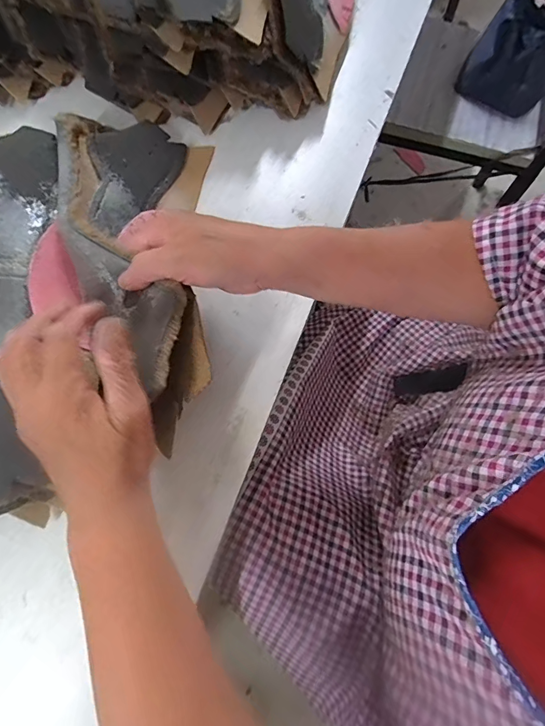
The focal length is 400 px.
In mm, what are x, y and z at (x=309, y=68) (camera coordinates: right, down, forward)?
(40, -316, 407)

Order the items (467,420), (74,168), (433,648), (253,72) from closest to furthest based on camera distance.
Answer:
(433,648), (467,420), (74,168), (253,72)

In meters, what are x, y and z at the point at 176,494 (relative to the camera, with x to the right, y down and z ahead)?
(-0.076, 0.102, 0.327)

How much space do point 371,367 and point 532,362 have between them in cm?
29.4

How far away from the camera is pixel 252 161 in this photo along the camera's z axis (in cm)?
42.8

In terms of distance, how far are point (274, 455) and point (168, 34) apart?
42.7 cm

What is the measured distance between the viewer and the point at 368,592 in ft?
1.220

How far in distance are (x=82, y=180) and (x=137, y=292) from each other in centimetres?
13.3

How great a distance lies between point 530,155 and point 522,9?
0.875 ft

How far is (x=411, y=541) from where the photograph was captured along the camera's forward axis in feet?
0.941

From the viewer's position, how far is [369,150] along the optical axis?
442 mm

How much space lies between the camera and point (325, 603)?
37.6cm

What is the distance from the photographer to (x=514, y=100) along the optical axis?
0.870m

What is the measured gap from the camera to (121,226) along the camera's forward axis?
1.224 ft

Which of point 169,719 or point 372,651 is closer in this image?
point 169,719

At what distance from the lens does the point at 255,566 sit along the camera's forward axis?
0.377m

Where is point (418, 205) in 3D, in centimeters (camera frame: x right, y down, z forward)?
(46.0, -49.8, 123.0)

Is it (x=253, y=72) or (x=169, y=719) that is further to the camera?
(x=253, y=72)

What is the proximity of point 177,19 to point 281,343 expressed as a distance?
0.320m

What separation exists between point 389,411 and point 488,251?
29.0 cm

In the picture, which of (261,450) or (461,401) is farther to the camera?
(261,450)

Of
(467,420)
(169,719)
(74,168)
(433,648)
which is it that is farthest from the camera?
(74,168)

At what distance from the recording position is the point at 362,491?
1.526 feet
